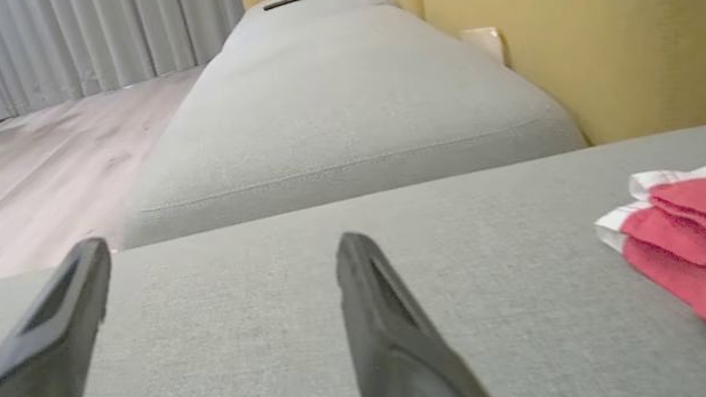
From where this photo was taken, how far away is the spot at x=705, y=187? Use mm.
310 mm
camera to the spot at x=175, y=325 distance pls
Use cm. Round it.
33 cm
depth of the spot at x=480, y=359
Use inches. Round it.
11 in
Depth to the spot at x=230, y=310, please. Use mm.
333 mm
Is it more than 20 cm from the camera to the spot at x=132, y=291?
Yes
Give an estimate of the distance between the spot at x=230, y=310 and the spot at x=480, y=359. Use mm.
143 mm
